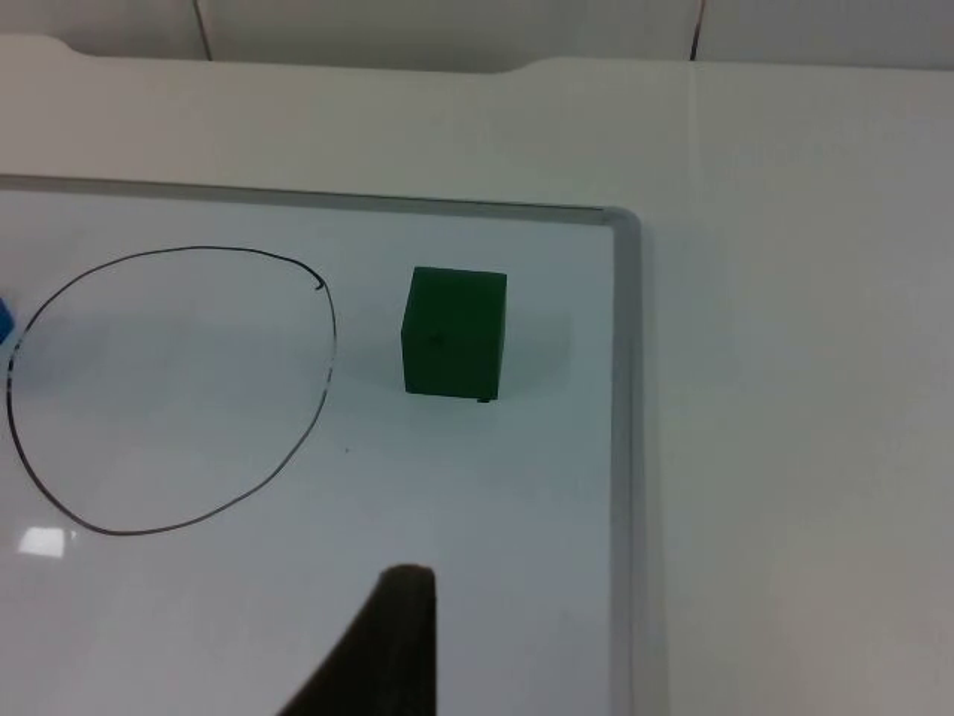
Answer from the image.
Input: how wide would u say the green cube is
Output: 0.050m.
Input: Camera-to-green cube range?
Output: 0.456m.
